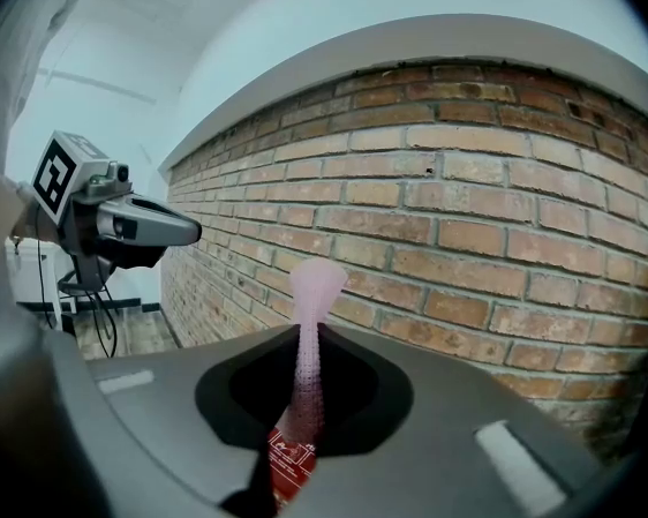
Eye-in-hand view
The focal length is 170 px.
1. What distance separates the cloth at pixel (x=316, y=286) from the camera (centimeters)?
It's 11.4cm away.
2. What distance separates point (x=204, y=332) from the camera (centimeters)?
It's 73.3cm away.
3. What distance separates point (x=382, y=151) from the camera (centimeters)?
It's 29.9cm away.
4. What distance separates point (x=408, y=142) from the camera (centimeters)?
It's 27.1cm away.
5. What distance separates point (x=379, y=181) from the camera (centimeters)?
It's 30.8cm away.
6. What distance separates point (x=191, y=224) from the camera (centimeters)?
It's 14.9cm away.
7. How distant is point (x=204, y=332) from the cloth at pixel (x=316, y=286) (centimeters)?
They're about 92.6cm apart.
